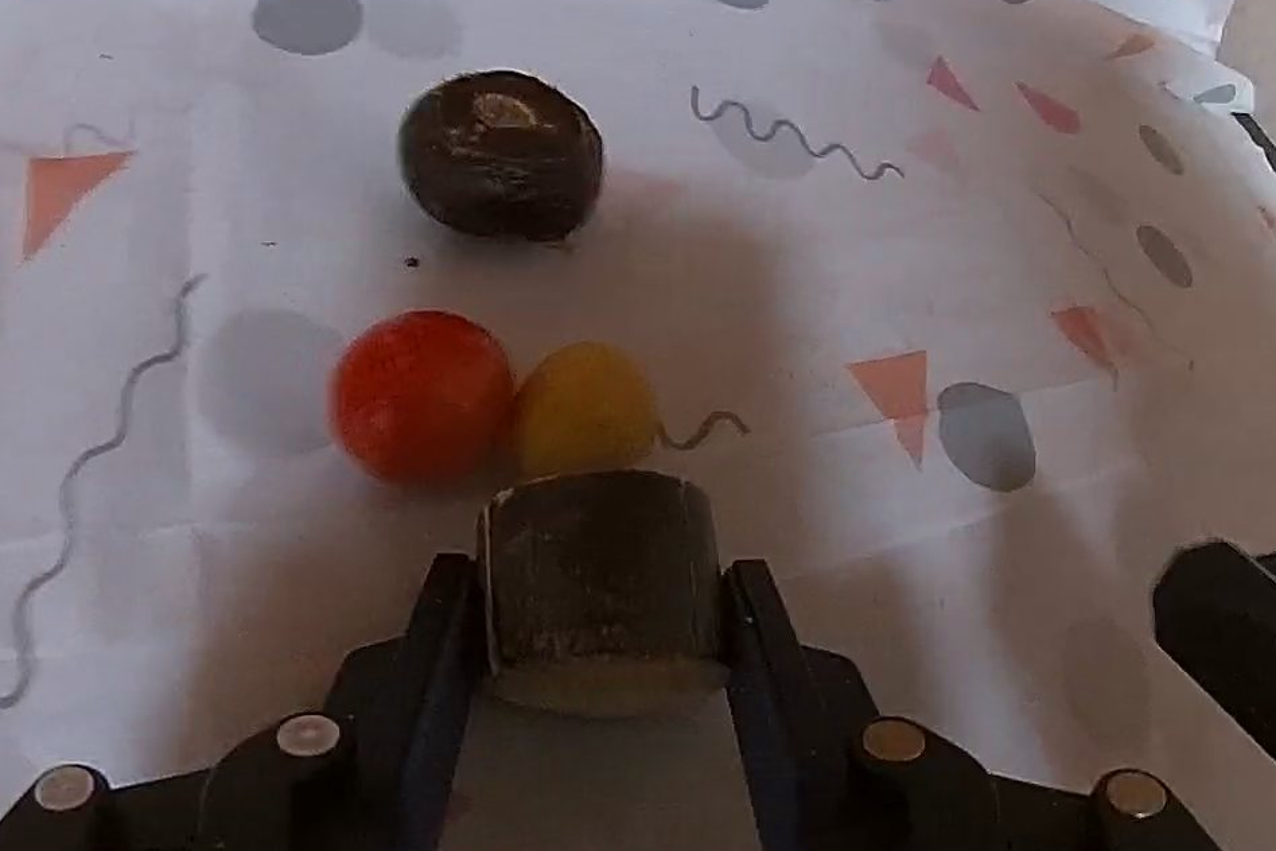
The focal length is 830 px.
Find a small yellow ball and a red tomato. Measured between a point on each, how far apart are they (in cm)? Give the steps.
Small yellow ball: pixel (584, 410), depth ≈ 13.1 cm
Red tomato: pixel (419, 403), depth ≈ 12.3 cm
Difference in the image plane ≈ 2.5 cm
Depth difference = 13.1 − 12.3 = 0.8 cm
Total distance = √(difference in the image plane² + depth difference²) = √(2.5² + 0.8²) = 2.6 cm
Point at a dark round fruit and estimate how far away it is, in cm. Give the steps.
Position in the image: (502, 154)
Edge pixels: (397, 145), (603, 163)
Span in the image = √((603 − 397)² + (163 − 145)²) = 207 px
Real span ≈ 4.3 cm
Distance from the camera = focal length × real span / span in the image = 830 × 4.3 / 207 = 17.2 cm
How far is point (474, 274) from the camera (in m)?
0.166
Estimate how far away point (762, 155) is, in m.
0.216
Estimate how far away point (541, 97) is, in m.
0.171
